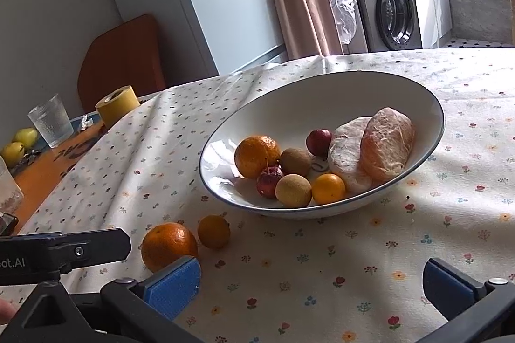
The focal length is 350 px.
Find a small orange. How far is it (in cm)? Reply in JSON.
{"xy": [166, 242], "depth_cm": 22.3}
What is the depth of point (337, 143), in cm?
27.5
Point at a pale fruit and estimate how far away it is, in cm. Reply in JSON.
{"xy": [14, 151], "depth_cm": 61.7}
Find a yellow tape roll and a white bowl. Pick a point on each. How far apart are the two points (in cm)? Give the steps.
Yellow tape roll: pixel (122, 100), depth: about 54.8 cm
White bowl: pixel (322, 100), depth: about 35.5 cm
Gap across the image: about 35.2 cm
Depth gap = 54.8 - 35.5 = 19.3 cm
Distance = sqrt(gap across the image^2 + depth gap^2) = sqrt(35.2^2 + 19.3^2) = 40.1 cm
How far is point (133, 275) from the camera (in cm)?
24.9
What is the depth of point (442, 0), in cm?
223.3
